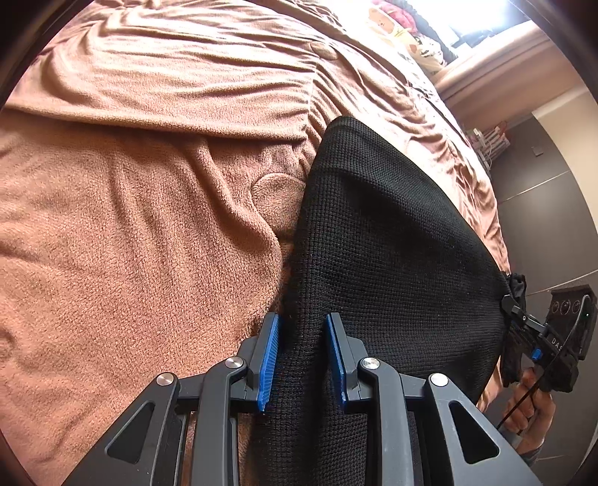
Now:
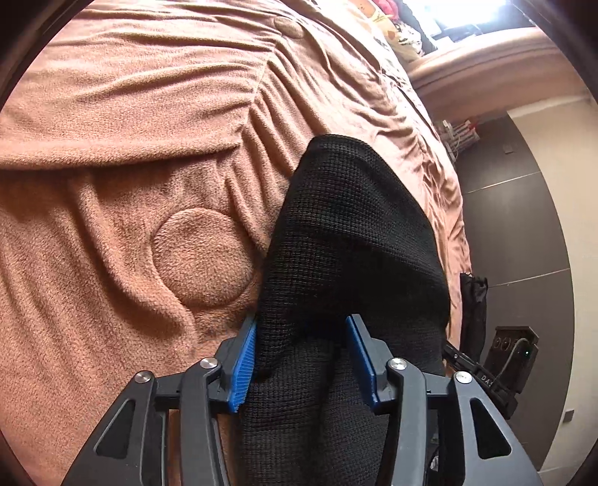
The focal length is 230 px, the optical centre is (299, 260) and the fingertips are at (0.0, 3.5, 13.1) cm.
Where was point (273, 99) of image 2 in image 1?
[324, 109]
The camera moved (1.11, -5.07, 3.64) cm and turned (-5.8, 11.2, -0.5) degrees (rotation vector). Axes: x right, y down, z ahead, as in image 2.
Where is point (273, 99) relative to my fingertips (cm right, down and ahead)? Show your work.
In image 1: (324, 109)
Lens distortion: too large to triangulate
Depth by eye: about 16.2 cm
Right of the camera: about -2.2 cm
Down from the camera: about -13.8 cm
Offset = (right, down, depth) - fingertips = (-2.2, -13.8, 16.2) - (0.0, 3.5, 13.1) = (-2.2, -17.3, 3.1) cm
Between the fingers? no
